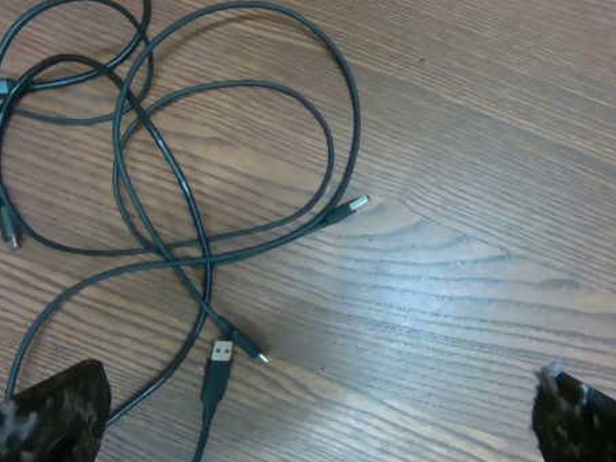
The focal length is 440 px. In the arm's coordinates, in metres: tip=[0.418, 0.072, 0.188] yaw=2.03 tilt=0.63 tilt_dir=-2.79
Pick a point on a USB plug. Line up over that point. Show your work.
USB plug: at (219, 357)
Going straight down, the gripper lands at: (299, 334)
Gap right in the image ≈ -0.049 m
Gap up in the image ≈ -0.014 m
Image right, in the arm's axes = (cos(yaw), sin(yaw)) = (cos(2.03), sin(2.03)) = (-0.443, 0.896)
Image up, in the arm's axes = (-sin(yaw), cos(yaw)) = (-0.896, -0.443)
Move = gap right × image right + gap up × image up = -0.049 × (-0.443, 0.896) + (-0.014) × (-0.896, -0.443) = (0.034, -0.038) m
Goal = tip + move = (0.418, 0.072) + (0.034, -0.038) = (0.452, 0.034) m
Length of the move = √(0.034² + (-0.038)²) = 0.051 m
Lined up before moving (within 0.02 m)? 0.051 ≥ 0.02, so no
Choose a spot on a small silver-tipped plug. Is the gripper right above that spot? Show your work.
Small silver-tipped plug: at (355, 203)
Going straight down, the gripper lands at: (299, 334)
Gap right in the image ≈ 0.035 m
Gap up in the image ≈ 0.087 m
Image right, in the arm's axes = (cos(yaw), sin(yaw)) = (cos(2.03), sin(2.03)) = (-0.443, 0.896)
Image up, in the arm's axes = (-sin(yaw), cos(yaw)) = (-0.896, -0.443)
Move = gap right × image right + gap up × image up = 0.035 × (-0.443, 0.896) + 0.087 × (-0.896, -0.443) = (-0.093, -0.007) m
Goal = tip + move = (0.418, 0.072) + (-0.093, -0.007) = (0.325, 0.065) m
Length of the move = √((-0.093)² + (-0.007)²) = 0.093 m
Lined up (within 0.02 m)? 0.093 ≥ 0.02, so no
